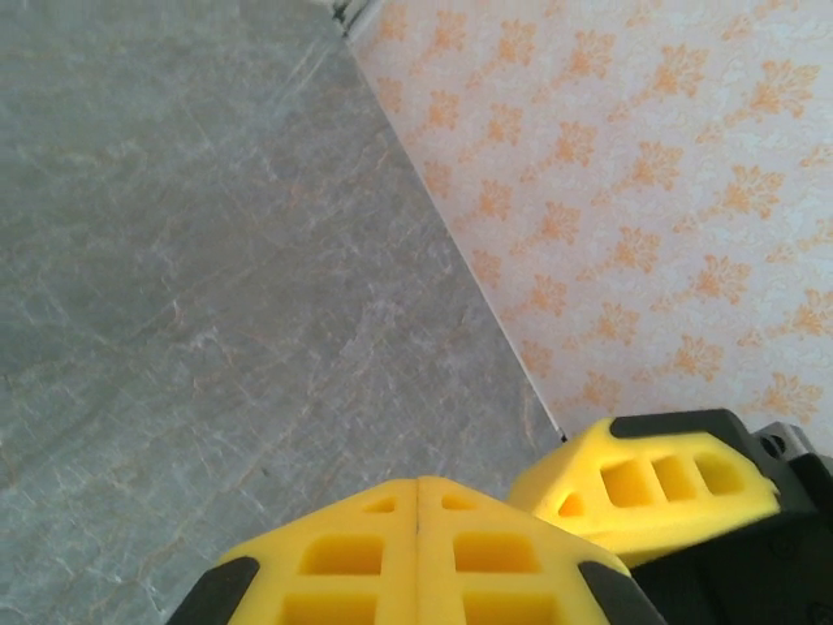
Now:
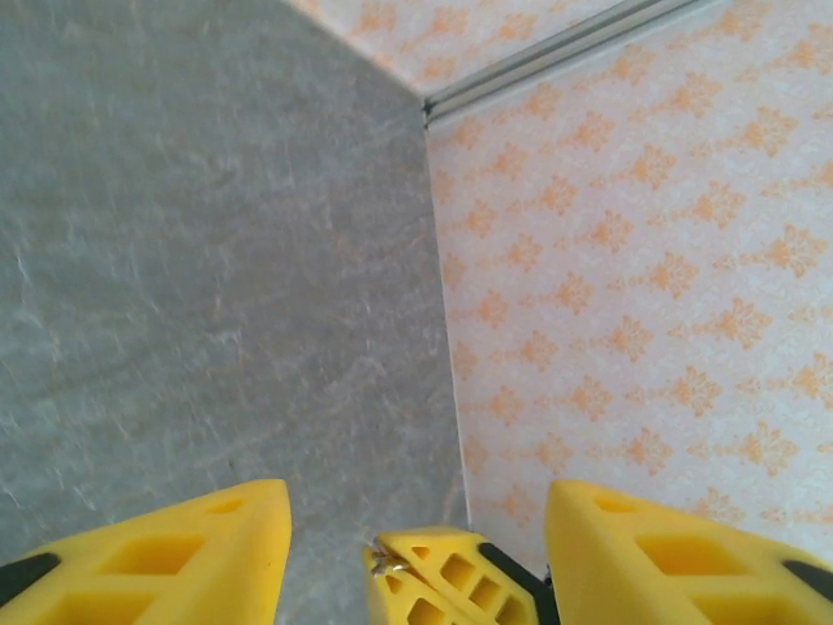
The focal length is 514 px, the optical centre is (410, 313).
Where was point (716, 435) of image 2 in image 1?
[794, 230]
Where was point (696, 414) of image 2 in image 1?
[763, 217]
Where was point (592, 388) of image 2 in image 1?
[634, 237]
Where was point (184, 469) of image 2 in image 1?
[211, 498]
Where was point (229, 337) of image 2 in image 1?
[206, 339]
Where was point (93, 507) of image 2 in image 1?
[119, 580]
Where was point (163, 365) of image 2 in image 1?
[138, 397]
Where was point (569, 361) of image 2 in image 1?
[597, 219]
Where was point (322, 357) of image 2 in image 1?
[323, 320]
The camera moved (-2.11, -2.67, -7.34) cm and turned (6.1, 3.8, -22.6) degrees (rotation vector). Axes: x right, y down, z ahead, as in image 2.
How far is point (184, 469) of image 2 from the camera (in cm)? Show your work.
Match in image 1: (211, 498)
Lens distortion: small
Without the rotation = (211, 498) rotated by (-6.1, -3.8, 22.6) degrees = (91, 462)
Shift in x = 91 - 184 = -93 px
Pixels from centre = 91 - 410 = -319 px
Depth = (focal length * move right - pixels from centre * move ahead) / shift = (514 * (-2.11) - (-319) * (-7.34)) / (-93) = (-1084.54 - 2341.46) / (-93) = -3426 / (-93) = 36.8 cm
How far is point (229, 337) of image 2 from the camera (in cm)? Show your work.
Match in image 1: (206, 339)
Lens distortion: small
Without the rotation = (206, 339) rotated by (-6.1, -3.8, 22.6) degrees = (161, 304)
Shift in x = 161 - 229 = -68 px
Pixels from centre = 161 - 410 = -249 px
Depth = (focal length * move right - pixels from centre * move ahead) / shift = (514 * (-2.11) - (-249) * (-7.34)) / (-68) = (-1084.54 - 1827.66) / (-68) = -2912.2 / (-68) = 42.8 cm
